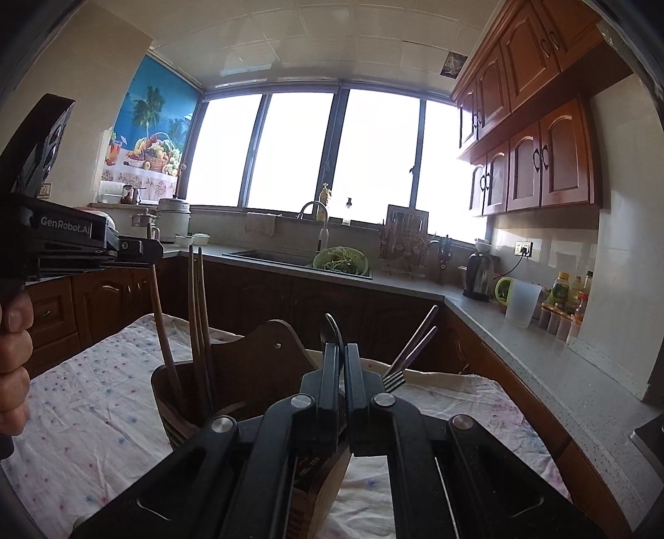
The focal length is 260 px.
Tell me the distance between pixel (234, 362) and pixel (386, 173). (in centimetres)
186.7 cm
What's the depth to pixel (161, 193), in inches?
66.0 in
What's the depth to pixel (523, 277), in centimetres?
119.8 cm
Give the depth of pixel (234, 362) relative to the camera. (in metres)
0.186 m
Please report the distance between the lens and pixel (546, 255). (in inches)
39.5 in
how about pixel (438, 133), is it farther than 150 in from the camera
No
